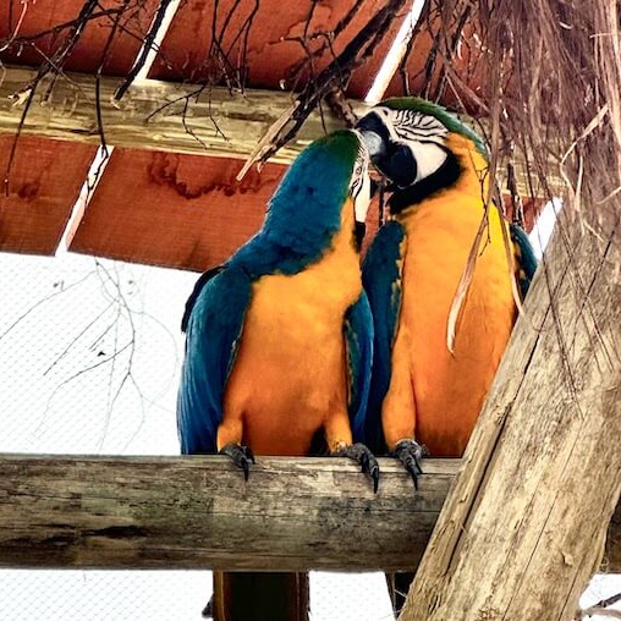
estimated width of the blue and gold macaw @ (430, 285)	16 centimeters
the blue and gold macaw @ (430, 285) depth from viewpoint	184 centimeters
